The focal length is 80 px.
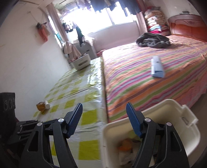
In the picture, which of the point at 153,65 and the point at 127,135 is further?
the point at 153,65

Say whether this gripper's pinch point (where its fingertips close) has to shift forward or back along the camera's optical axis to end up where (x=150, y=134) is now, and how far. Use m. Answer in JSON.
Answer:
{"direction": "back", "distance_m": 0.078}

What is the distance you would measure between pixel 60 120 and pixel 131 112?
8.4 cm

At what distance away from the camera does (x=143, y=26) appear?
1.820 meters

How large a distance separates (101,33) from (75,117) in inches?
107.73

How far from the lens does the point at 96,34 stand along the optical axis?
2.229m

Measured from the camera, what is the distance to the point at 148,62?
14.58 inches

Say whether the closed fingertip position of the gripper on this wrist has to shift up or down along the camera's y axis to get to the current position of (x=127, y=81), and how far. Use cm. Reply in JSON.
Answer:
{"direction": "up", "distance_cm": 5.1}

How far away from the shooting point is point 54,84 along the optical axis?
3.315 ft

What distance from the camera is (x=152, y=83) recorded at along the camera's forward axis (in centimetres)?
24.0

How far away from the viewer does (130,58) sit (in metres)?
0.520

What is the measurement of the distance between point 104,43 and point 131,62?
231.2cm

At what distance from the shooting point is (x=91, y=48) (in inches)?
76.50

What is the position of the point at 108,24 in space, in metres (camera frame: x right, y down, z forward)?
(0.147, -1.973, 2.088)

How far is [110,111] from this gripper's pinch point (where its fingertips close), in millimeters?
145

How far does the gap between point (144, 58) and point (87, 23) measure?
2557 mm

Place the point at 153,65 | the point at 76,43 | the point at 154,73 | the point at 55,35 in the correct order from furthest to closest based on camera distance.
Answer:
the point at 76,43 → the point at 55,35 → the point at 153,65 → the point at 154,73

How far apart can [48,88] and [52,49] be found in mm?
753

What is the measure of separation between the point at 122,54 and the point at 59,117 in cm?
69.5

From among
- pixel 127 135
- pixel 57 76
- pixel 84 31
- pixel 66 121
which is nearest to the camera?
pixel 66 121

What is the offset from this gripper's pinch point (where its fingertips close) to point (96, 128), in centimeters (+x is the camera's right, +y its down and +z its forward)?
(-2.0, 8.0, 6.1)

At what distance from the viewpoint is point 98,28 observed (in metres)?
2.137

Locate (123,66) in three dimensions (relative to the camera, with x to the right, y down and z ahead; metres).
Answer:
(0.115, -0.105, 0.440)

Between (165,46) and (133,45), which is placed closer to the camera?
(165,46)

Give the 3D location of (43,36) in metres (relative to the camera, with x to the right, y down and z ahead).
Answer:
(-0.973, -0.783, 0.825)

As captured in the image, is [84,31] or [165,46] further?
[84,31]

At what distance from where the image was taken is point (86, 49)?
190.9 cm
